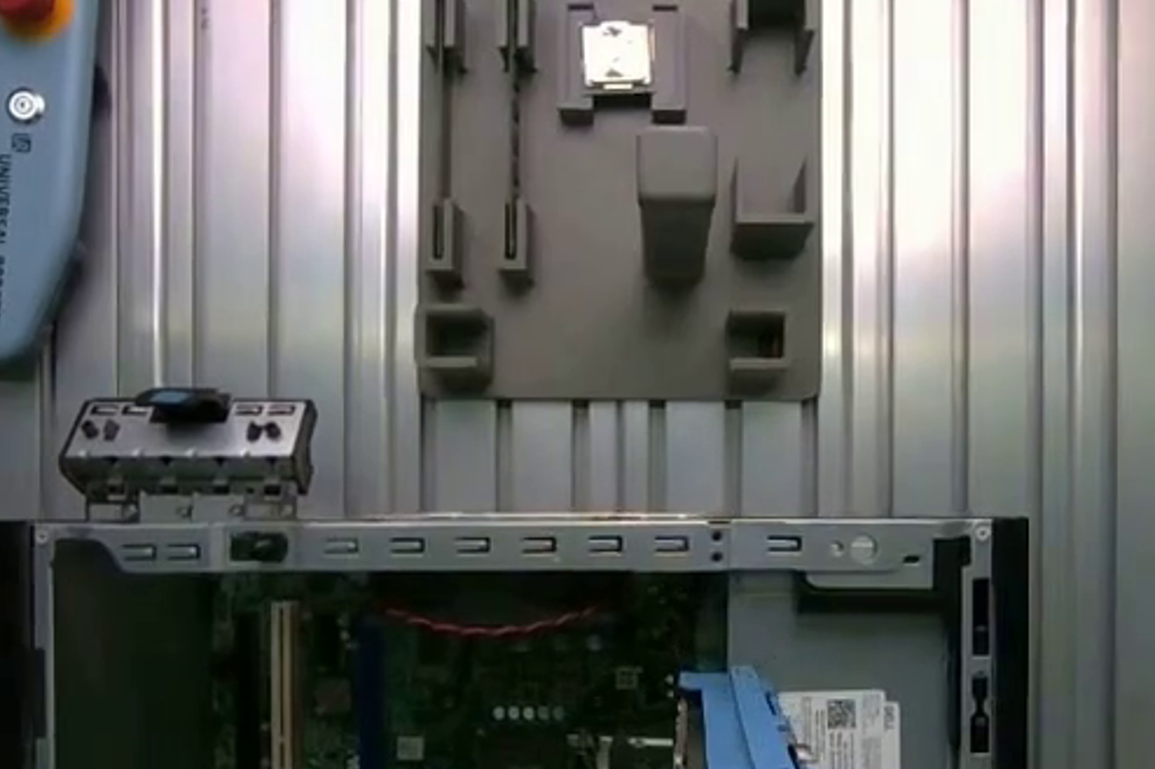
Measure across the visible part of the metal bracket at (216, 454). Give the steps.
Actual size ≈ 9.2 cm
Endpoints: (61, 454), (309, 454)
Size in the image = 309 − 61 = 248 px
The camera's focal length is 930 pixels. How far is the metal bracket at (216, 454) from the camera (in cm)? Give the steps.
Distance from the camera = focal length × actual size / size in the image = 930 × 9.2 / 248 = 34.5 cm
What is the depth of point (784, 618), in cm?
32.5
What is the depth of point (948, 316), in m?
0.485
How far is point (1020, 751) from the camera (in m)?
0.314
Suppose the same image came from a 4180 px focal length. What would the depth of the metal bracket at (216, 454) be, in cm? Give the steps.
Distance from the camera = focal length × actual size / size in the image = 4180 × 9.2 / 248 = 155.1 cm
